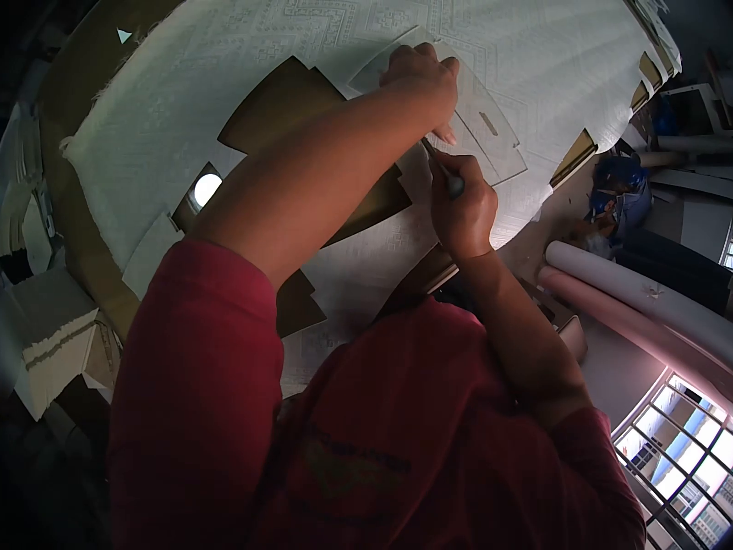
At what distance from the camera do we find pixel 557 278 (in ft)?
4.001

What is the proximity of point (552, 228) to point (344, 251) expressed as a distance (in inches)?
59.47

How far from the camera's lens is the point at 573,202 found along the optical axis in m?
1.361

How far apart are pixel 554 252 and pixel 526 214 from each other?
4.015 feet

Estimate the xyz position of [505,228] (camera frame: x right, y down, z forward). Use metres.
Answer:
(0.211, -0.070, 0.385)

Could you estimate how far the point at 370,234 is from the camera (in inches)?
14.74

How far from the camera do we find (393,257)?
381mm

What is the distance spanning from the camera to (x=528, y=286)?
1287mm

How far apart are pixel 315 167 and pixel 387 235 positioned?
235 millimetres

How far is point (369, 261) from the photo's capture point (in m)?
0.378

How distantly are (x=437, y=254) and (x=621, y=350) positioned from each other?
149.6 centimetres

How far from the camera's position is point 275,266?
0.144 meters

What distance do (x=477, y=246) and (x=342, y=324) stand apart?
0.203 m

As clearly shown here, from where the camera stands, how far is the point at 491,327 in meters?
0.311

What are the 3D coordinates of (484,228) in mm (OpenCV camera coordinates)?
(137, -54, 304)

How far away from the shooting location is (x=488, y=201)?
0.279 metres

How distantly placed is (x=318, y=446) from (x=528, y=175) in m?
0.440

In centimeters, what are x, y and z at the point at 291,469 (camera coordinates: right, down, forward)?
(-4.6, 11.5, 13.3)
